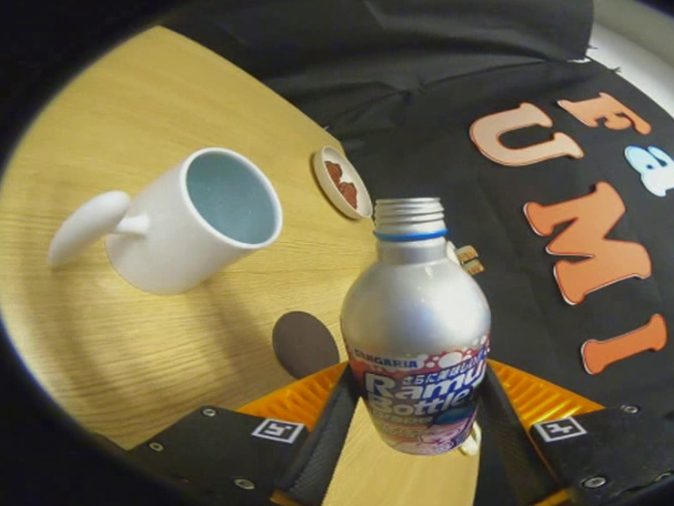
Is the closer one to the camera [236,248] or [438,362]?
[438,362]

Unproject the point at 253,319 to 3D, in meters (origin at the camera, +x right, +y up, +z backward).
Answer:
(-0.078, -0.066, -0.255)

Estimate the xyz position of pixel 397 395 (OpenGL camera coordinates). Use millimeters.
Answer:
(22, -67, -107)

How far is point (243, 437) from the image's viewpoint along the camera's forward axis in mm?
72

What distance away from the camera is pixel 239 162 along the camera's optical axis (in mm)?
162

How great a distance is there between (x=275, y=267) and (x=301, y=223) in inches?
4.57

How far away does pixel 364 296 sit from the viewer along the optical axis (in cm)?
11.1

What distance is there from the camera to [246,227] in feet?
0.624

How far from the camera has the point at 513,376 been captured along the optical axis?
0.342 feet

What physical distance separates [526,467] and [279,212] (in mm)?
186

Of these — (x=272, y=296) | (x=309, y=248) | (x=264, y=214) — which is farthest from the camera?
(x=309, y=248)

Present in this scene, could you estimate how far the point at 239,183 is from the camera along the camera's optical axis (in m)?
0.178

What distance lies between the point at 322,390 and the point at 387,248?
0.244 feet

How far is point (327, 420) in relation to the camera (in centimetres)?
9.0

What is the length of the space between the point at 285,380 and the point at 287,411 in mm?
163

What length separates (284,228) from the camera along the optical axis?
36.7cm

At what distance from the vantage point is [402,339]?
0.098 metres

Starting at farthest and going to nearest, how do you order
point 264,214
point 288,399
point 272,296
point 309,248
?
point 309,248 > point 272,296 > point 264,214 > point 288,399

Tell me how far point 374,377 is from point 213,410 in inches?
2.61

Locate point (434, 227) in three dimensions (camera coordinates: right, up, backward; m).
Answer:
(0.035, 0.011, -0.104)

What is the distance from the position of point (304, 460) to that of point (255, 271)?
0.237 m

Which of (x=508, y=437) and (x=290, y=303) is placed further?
(x=290, y=303)
